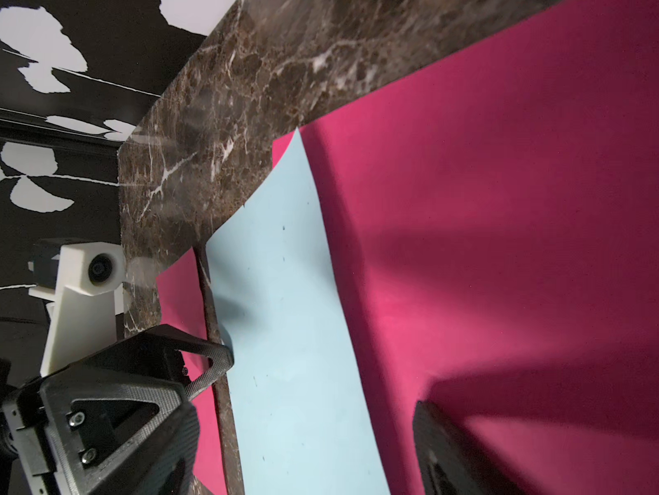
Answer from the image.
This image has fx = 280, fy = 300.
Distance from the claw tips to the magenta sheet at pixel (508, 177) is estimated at 9 centimetres.
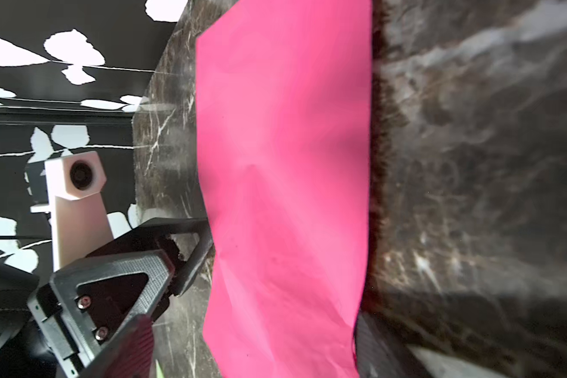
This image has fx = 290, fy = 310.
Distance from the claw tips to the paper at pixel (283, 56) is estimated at 10 centimetres.
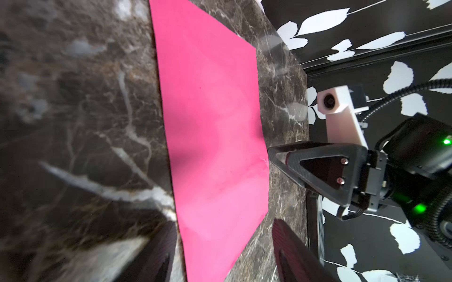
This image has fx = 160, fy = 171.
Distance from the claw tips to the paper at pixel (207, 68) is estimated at 11 centimetres.
